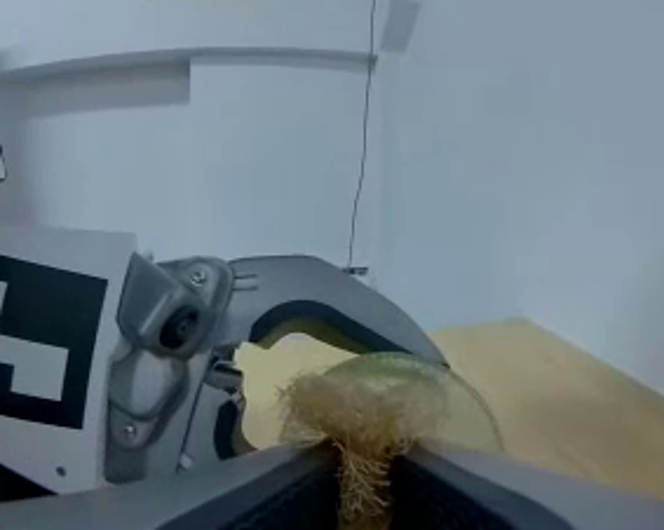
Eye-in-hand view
- Distance (the spot at pixel (x=662, y=238), the spot at pixel (x=130, y=362)) (centimetres): 56
- the spot at pixel (x=273, y=165) distance from viewpoint (centimetres): 125
- camera depth of the spot at pixel (x=130, y=362) (centimetres): 11
- sensor-to-spot at pixel (x=662, y=238) distance (centimetres): 36
- the spot at pixel (x=73, y=8) → the spot at pixel (x=500, y=167) length (centimetres): 152
- sensor-to-spot at pixel (x=137, y=202) distance (centimetres): 127
- front-most of the spot at pixel (x=73, y=8), the spot at pixel (x=564, y=66): spot at pixel (x=564, y=66)
- estimated depth of the spot at pixel (x=500, y=167) (centimetres): 69
